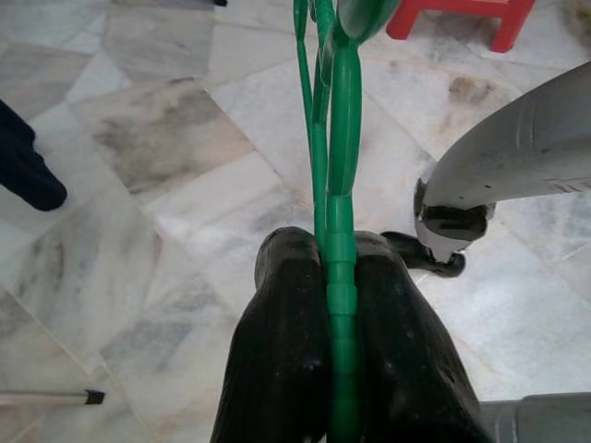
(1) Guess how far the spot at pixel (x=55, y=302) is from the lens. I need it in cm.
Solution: about 79.4 cm
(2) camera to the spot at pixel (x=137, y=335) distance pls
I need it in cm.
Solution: about 75.8 cm
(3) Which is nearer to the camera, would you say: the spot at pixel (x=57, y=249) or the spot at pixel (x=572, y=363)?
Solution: the spot at pixel (x=572, y=363)
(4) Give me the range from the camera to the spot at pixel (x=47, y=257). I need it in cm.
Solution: about 82.9 cm
